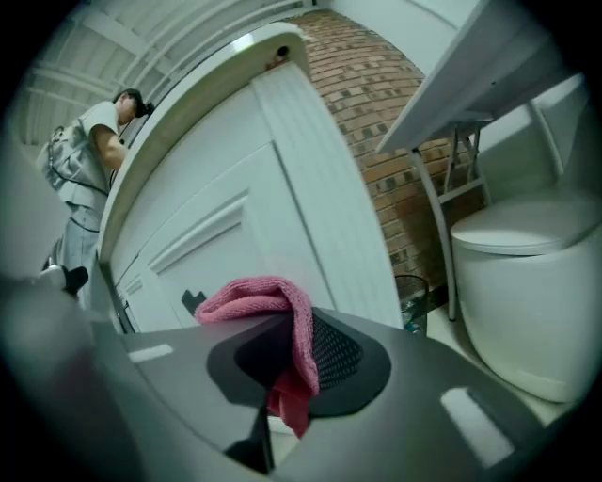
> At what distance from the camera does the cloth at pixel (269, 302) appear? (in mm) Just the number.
92
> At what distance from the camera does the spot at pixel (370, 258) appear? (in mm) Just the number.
99
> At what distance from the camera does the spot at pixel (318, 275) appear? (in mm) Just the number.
108
